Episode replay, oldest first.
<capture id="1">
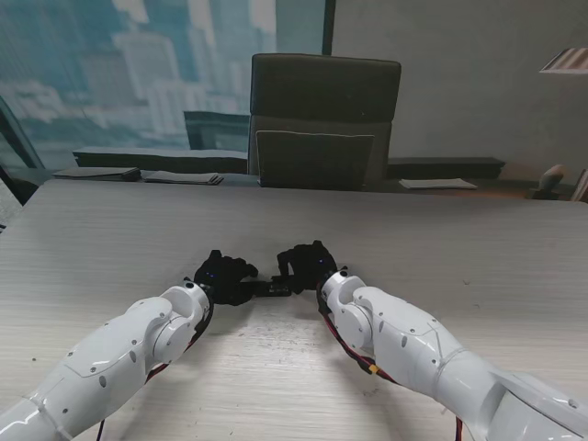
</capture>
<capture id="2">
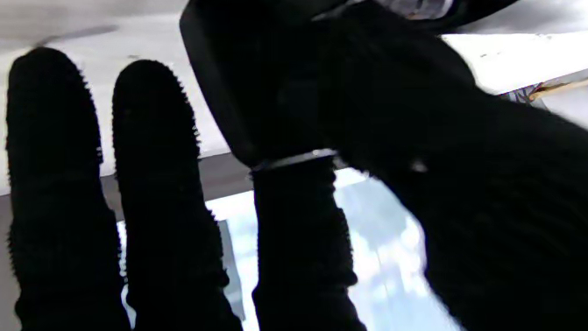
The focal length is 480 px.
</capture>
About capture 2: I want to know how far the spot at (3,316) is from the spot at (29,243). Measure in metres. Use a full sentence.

The distance separating the spot at (3,316) and the spot at (29,243) is roughly 0.374 metres.

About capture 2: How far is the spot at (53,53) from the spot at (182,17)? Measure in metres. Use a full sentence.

Between the spot at (53,53) and the spot at (182,17), the distance is 0.027 metres.

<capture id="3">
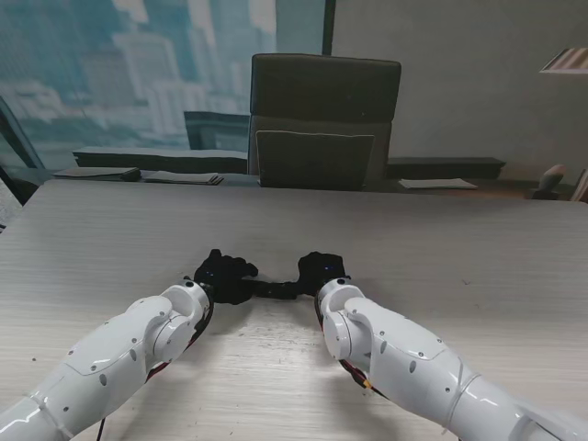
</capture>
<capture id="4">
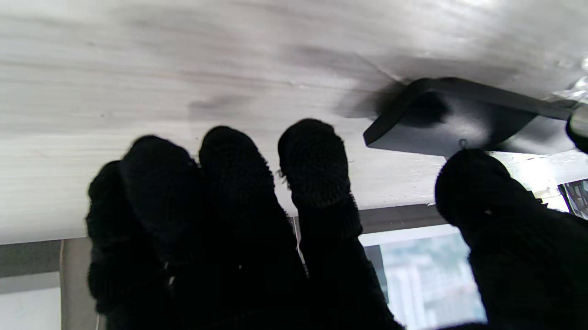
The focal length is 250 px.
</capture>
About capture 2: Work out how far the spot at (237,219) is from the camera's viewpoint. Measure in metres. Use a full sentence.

The picture puts the spot at (237,219) at a depth of 0.614 metres.

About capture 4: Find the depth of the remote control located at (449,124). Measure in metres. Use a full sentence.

The camera sees the remote control located at (449,124) at a depth of 0.102 metres.

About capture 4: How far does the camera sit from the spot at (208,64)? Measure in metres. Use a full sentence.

The camera sees the spot at (208,64) at a depth of 0.067 metres.

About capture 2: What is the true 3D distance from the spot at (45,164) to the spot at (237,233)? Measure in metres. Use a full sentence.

The direct distance between the spot at (45,164) and the spot at (237,233) works out to 0.535 metres.

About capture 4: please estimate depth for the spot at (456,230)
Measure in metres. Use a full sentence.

Measured from the camera, the spot at (456,230) is 0.652 metres away.

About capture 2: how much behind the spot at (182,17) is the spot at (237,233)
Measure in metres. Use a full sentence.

Relative to the spot at (182,17), the spot at (237,233) is further back by 0.513 metres.

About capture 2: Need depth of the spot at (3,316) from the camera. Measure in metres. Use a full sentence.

Measured from the camera, the spot at (3,316) is 0.375 metres away.

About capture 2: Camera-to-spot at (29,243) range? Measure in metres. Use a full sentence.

Relative to the camera, the spot at (29,243) sits at a depth of 0.079 metres.

